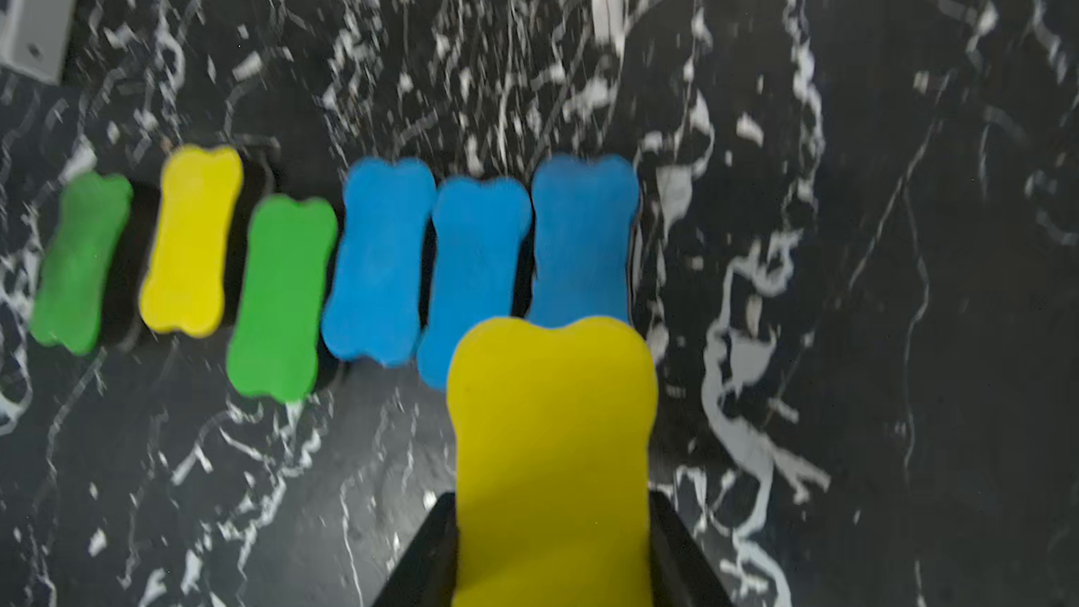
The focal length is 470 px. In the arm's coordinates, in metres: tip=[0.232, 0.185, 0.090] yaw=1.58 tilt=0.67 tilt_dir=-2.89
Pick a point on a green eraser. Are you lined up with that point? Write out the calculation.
Green eraser: at (290, 241)
Going straight down, the gripper lands at: (557, 515)
Gap right in the image: about -0.118 m
Gap up in the image: about 0.067 m
Image right, in the arm's axes = (cos(yaw), sin(yaw)) = (cos(1.58), sin(1.58)) = (-0.009, 1.000)
Image up, in the arm's axes = (-sin(yaw), cos(yaw)) = (-1.000, -0.009)
Move = gap right * image right + gap up * image up = -0.118 * (-0.009, 1.000) + 0.067 * (-1.000, -0.009) = (-0.066, -0.119) m
Target = tip + move = (0.232, 0.185) + (-0.066, -0.119) = (0.166, 0.066) m
Length of the move = sqrt((-0.066)^2 + (-0.119)^2) = 0.136 m
Lined up (within 0.02 m)? 0.136 >= 0.02, so no
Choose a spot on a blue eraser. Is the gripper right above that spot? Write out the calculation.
Blue eraser: at (371, 320)
Going straight down, the gripper lands at: (557, 515)
Gap right in the image: about -0.083 m
Gap up in the image: about 0.038 m
Image right, in the arm's axes = (cos(yaw), sin(yaw)) = (cos(1.58), sin(1.58)) = (-0.009, 1.000)
Image up, in the arm's axes = (-sin(yaw), cos(yaw)) = (-1.000, -0.009)
Move = gap right * image right + gap up * image up = -0.083 * (-0.009, 1.000) + 0.038 * (-1.000, -0.009) = (-0.037, -0.083) m
Target = tip + move = (0.232, 0.185) + (-0.037, -0.083) = (0.195, 0.102) m
Length of the move = sqrt((-0.037)^2 + (-0.083)^2) = 0.091 m
Lined up (within 0.02 m)? 0.091 >= 0.02, so no
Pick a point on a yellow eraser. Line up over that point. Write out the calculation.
Yellow eraser: at (202, 176)
Going straight down, the gripper lands at: (557, 515)
Gap right in the image: about -0.163 m
Gap up in the image: about 0.094 m
Image right, in the arm's axes = (cos(yaw), sin(yaw)) = (cos(1.58), sin(1.58)) = (-0.009, 1.000)
Image up, in the arm's axes = (-sin(yaw), cos(yaw)) = (-1.000, -0.009)
Move = gap right * image right + gap up * image up = -0.163 * (-0.009, 1.000) + 0.094 * (-1.000, -0.009) = (-0.093, -0.164) m
Target = tip + move = (0.232, 0.185) + (-0.093, -0.164) = (0.139, 0.021) m
Length of the move = sqrt((-0.093)^2 + (-0.164)^2) = 0.189 m
Lined up before the move (within 0.02 m)? 0.189 >= 0.02, so no
